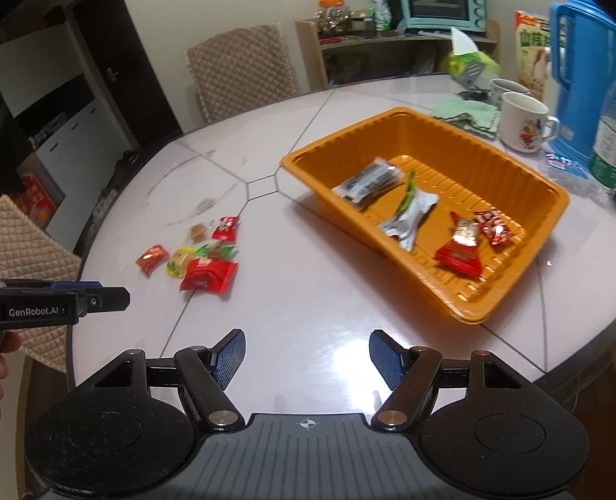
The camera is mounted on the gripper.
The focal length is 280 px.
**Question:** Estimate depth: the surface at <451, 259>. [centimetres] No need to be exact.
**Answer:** The surface at <451, 259> sits about 25 cm away.

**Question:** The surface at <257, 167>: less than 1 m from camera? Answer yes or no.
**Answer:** Yes.

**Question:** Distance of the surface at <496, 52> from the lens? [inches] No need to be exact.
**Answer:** Depth: 34 in.

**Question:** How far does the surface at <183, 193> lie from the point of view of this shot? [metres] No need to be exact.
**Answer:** Around 0.46 m.

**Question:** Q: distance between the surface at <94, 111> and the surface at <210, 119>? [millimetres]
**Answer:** About 2101 mm, straight-line.

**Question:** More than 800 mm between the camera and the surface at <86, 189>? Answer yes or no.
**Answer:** Yes.

